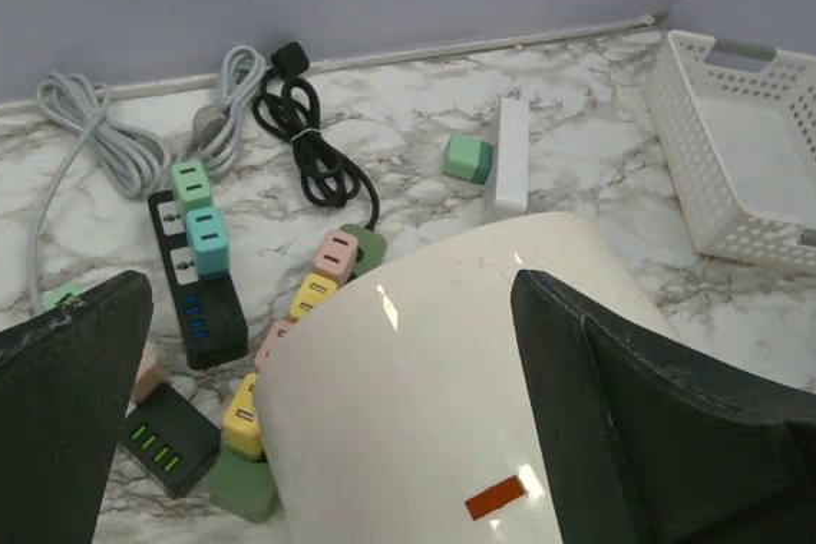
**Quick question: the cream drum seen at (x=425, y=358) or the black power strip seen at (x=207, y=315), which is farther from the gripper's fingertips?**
The black power strip.

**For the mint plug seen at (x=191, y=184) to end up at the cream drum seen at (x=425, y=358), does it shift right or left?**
Right.

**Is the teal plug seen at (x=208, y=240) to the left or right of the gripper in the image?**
Left.

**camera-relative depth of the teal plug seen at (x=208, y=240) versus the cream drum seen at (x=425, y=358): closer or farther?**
Farther.

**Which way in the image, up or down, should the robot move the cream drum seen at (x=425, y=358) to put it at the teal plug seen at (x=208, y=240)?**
Up.

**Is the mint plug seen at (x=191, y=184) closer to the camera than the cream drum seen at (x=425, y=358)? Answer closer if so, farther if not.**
Farther.

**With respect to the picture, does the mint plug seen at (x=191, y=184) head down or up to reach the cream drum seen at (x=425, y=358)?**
Down.

